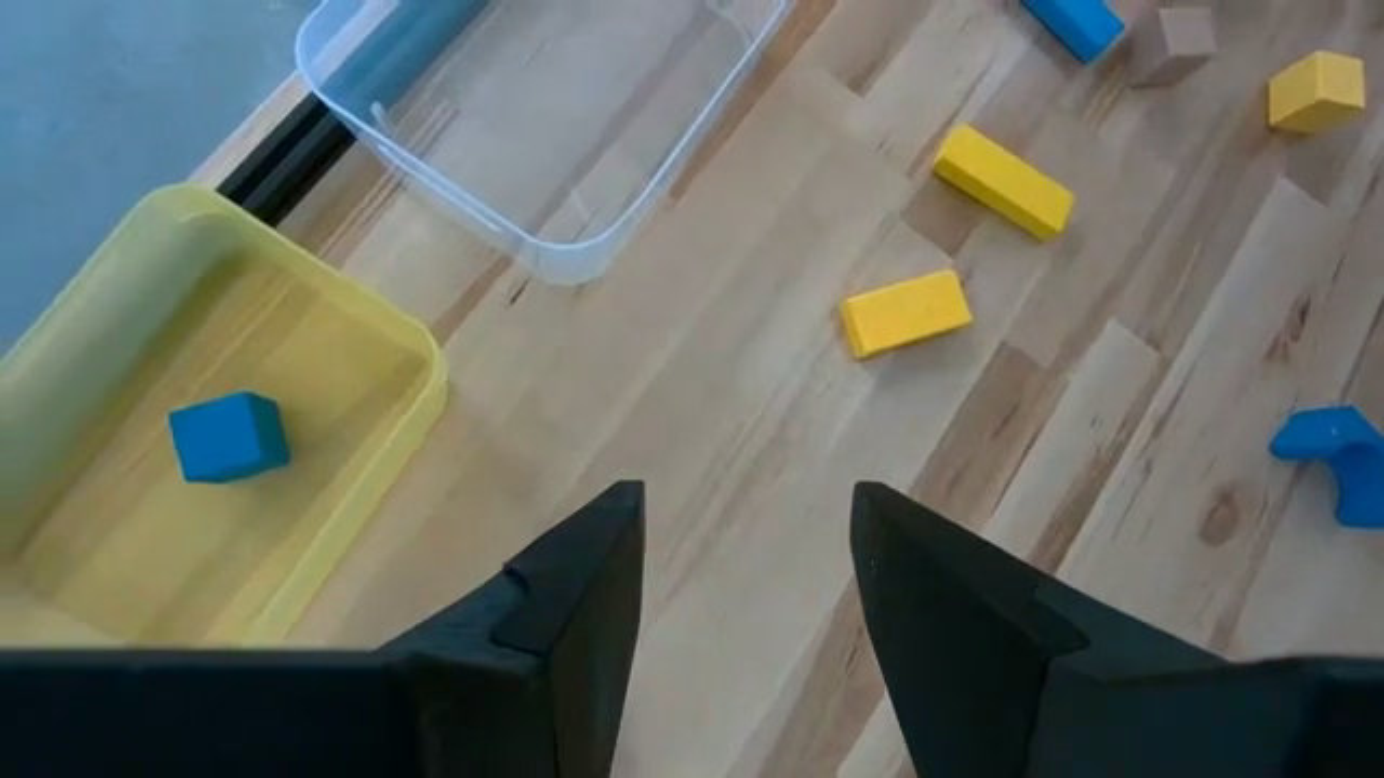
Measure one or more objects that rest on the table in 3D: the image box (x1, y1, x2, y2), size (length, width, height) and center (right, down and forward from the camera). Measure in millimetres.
- blue plastic toy: [169, 391, 290, 484], [33, 32, 33], [-189, 23, 292] mm

